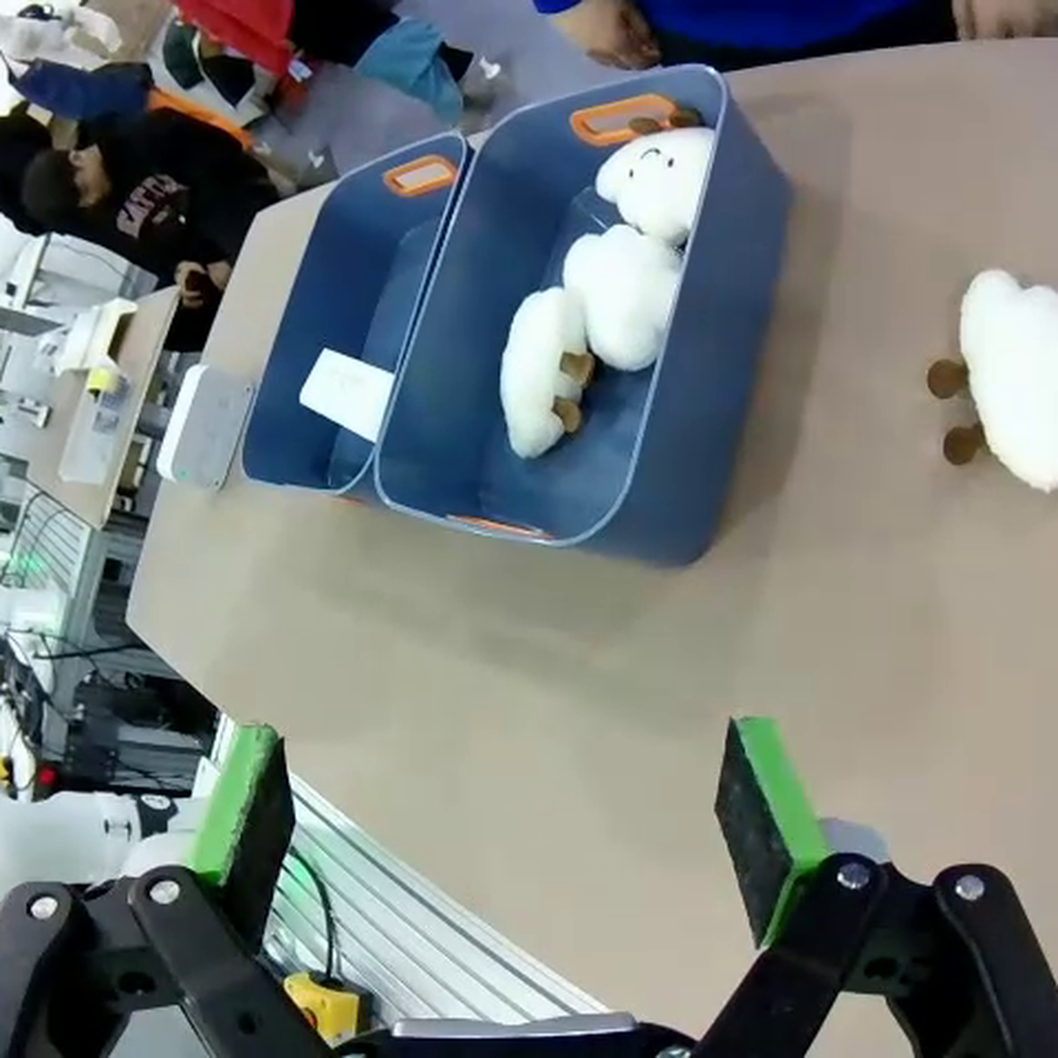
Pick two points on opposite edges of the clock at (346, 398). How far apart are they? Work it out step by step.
Real size: about 4.7 cm
Opposite edges: (335, 422), (364, 363)
Apparent size = sqrt((364 - 335)^2 + (422 - 363)^2) = 66 px
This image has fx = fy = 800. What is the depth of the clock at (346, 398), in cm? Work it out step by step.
Distance from the camera = focal length * real size / apparent size = 800 * 4.7 / 66 = 57.0 cm
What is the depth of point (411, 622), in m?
0.582
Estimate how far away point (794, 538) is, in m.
0.382
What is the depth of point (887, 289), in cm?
36.8
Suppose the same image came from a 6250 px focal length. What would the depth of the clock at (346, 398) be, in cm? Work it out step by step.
Distance from the camera = focal length * real size / apparent size = 6250 * 4.7 / 66 = 445.1 cm
